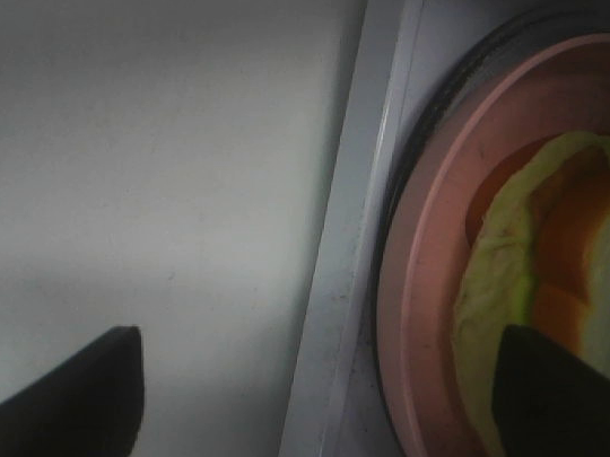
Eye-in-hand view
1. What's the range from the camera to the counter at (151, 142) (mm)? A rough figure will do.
I'd estimate 221 millimetres.
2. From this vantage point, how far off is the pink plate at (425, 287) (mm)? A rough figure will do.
Looks like 221 millimetres.
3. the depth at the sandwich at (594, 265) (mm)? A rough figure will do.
I'd say 204 millimetres.
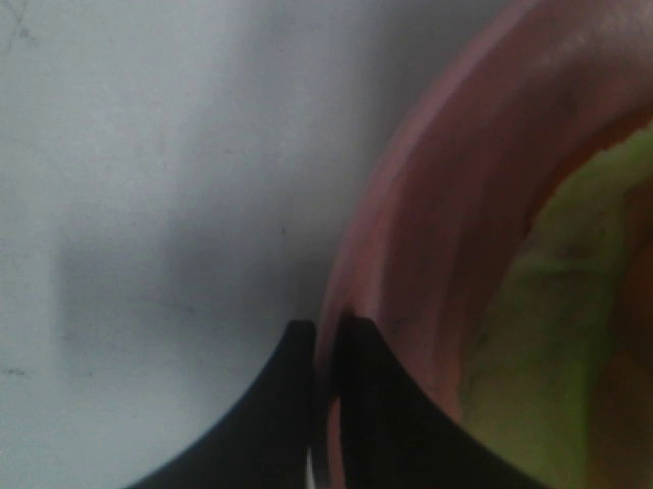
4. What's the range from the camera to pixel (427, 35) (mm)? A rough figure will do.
I'd estimate 118 millimetres.
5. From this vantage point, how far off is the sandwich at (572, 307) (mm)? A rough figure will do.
Looks like 121 millimetres.
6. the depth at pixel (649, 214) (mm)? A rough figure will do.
I'd say 115 millimetres.
